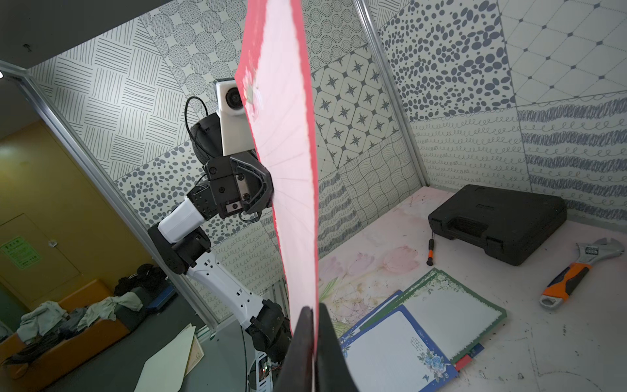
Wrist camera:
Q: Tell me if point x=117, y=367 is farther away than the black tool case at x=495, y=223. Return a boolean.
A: True
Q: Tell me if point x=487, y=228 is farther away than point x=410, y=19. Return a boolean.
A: False
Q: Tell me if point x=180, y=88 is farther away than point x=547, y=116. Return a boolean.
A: True
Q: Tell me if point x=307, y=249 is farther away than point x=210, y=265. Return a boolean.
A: False
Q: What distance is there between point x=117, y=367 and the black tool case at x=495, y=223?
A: 354.7 cm.
